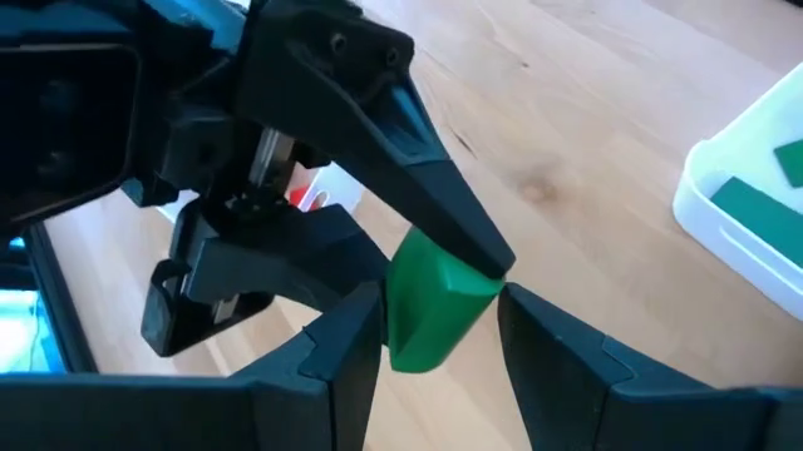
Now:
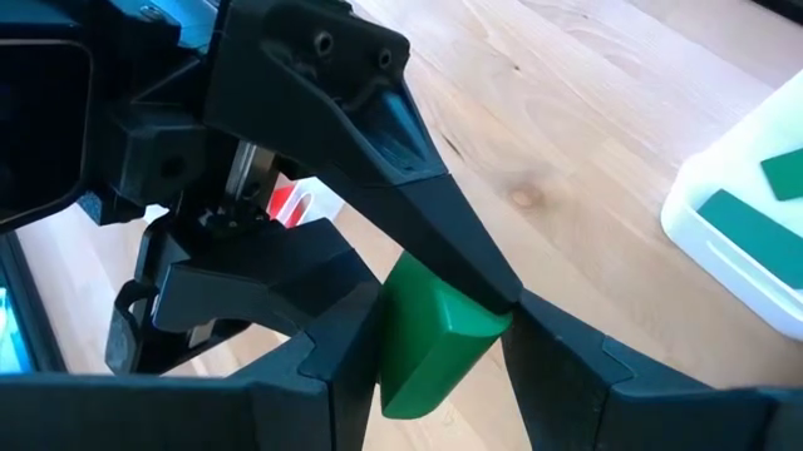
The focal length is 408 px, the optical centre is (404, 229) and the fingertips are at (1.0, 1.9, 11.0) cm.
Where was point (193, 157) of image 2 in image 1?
[223, 145]
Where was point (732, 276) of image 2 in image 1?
[747, 263]
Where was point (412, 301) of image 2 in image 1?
[416, 268]
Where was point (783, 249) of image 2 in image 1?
[799, 236]
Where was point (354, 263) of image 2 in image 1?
[365, 244]
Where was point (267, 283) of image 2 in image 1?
[289, 258]
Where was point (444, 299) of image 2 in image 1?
[444, 264]
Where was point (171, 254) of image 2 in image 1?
[202, 233]
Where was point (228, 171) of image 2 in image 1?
[252, 160]
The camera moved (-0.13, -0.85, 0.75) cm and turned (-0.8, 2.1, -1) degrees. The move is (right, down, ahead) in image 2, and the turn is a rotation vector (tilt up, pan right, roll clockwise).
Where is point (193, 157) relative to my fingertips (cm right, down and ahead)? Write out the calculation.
Same point in image 1: (223, 145)
Lens distortion: small
With the camera's turn undone = (223, 145) rotated by (0.8, -2.1, 1) degrees = (206, 134)
Parallax in y = 134 - 157 = -23 px
Pixels from centre = 134 - 229 = -95 px
Depth = (focal length * move down - pixels from centre * move ahead) / parallax = (408 * (-0.85) - (-95) * 0.75) / (-23) = (-346.8 - (-71.25)) / (-23) = -275.55 / (-23) = 12.0 cm
Right of the camera = (x - centre x) * depth / focal length = (193 - 404) * 12.0 / 408 = -6.2 cm
Down from the camera = (y - centre y) * depth / focal length = (157 - 229) * 12.0 / 408 = -2.1 cm
Offset = (right, down, depth) - fingertips = (-6.2, -2.1, 12.0) - (1.0, 1.9, 11.0) = (-7.2, -4.0, 1.0) cm
Would the fingertips close on that exact spot? no
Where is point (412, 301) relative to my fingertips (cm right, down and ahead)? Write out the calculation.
Same point in image 1: (416, 268)
Lens distortion: small
With the camera's turn undone = (416, 268) rotated by (0.8, -2.1, 1) degrees = (400, 262)
Parallax in y = 262 - 301 = -39 px
Pixels from centre = 262 - 229 = 33 px
Depth = (focal length * move down - pixels from centre * move ahead) / parallax = (408 * (-0.85) - 33 * 0.75) / (-39) = (-346.8 - 24.75) / (-39) = -371.55 / (-39) = 9.5 cm
Right of the camera = (x - centre x) * depth / focal length = (412 - 404) * 9.5 / 408 = 0.2 cm
Down from the camera = (y - centre y) * depth / focal length = (301 - 229) * 9.5 / 408 = 1.7 cm
Offset = (right, down, depth) - fingertips = (0.2, 1.7, 9.5) - (1.0, 1.9, 11.0) = (-0.8, -0.2, -1.5) cm
Would the fingertips close on that exact spot? yes
